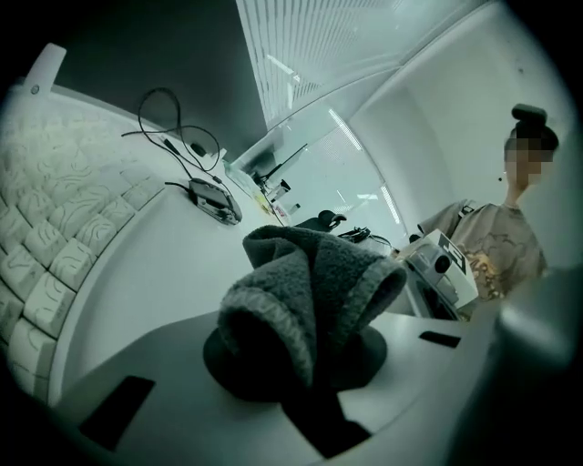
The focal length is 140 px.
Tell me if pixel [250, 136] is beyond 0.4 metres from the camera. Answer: yes
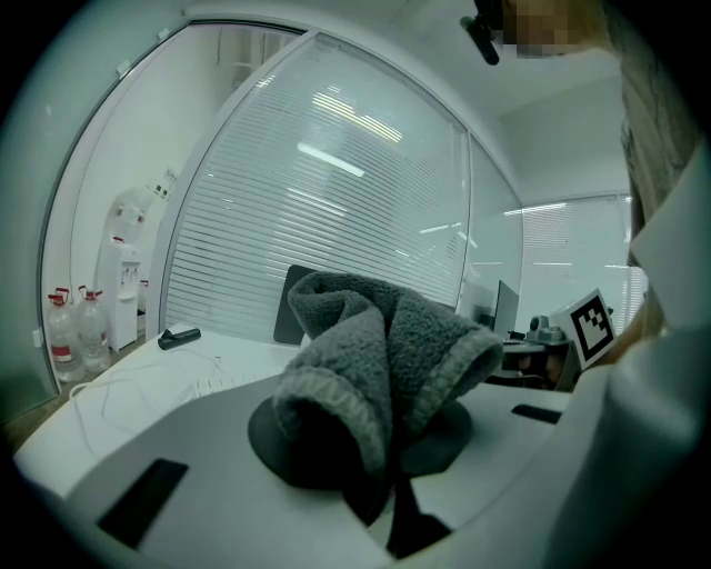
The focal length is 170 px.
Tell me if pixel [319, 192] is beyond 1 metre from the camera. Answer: no
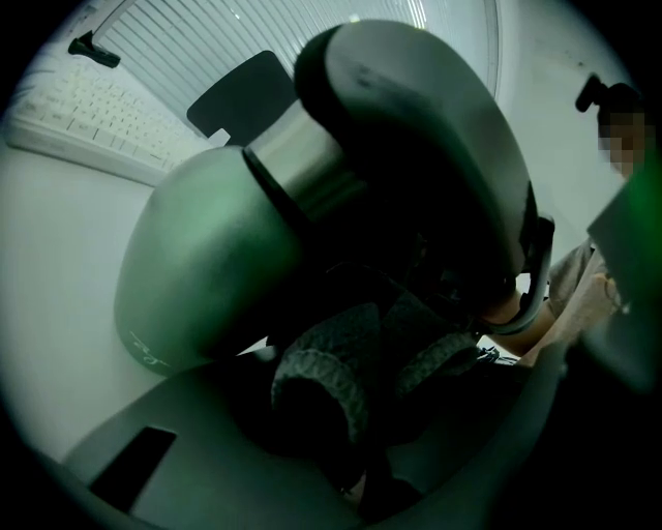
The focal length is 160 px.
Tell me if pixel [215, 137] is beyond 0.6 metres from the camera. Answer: no
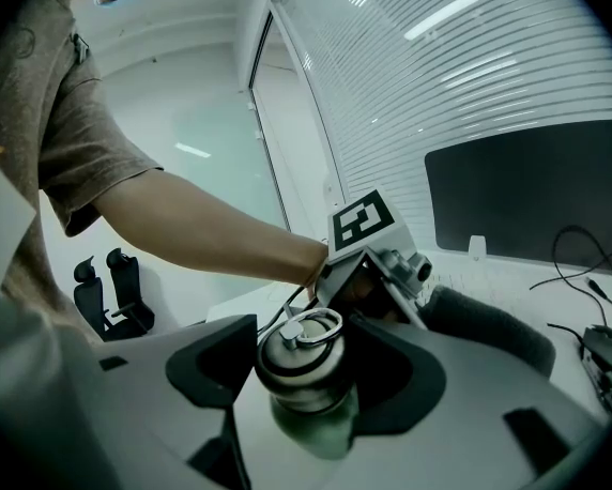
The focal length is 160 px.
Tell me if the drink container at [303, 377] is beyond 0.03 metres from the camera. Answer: yes
